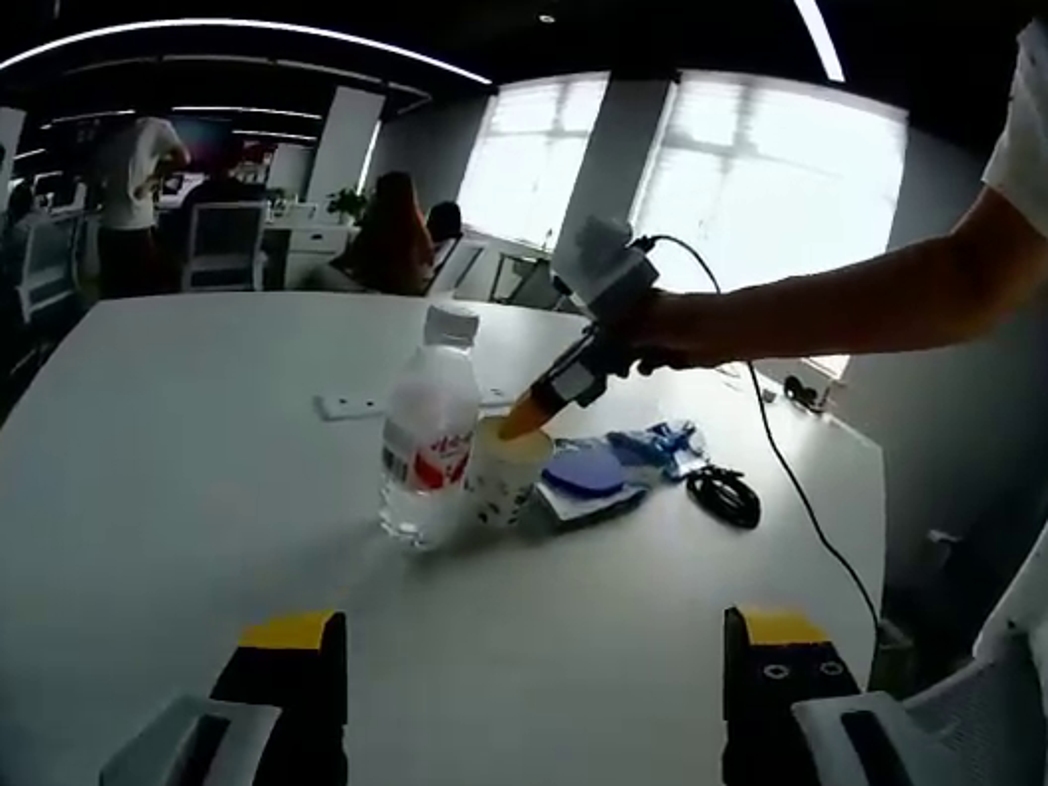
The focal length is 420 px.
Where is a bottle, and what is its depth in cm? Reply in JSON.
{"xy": [433, 409], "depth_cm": 24.9}
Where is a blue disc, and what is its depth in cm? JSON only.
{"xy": [588, 473], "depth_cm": 46.1}
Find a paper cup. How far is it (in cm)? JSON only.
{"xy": [505, 473], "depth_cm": 31.2}
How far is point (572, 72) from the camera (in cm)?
280.1
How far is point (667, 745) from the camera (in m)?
0.199
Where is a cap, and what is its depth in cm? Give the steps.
Pixel: (451, 324)
Endpoints: (425, 324), (477, 324)
Span in pixels = 477 - 425 = 52 px
Actual span ≈ 3.1 cm
Distance = focal length · actual span / span in pixels = 420 · 3.1 / 52 = 25.0 cm
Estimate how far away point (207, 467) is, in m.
0.287
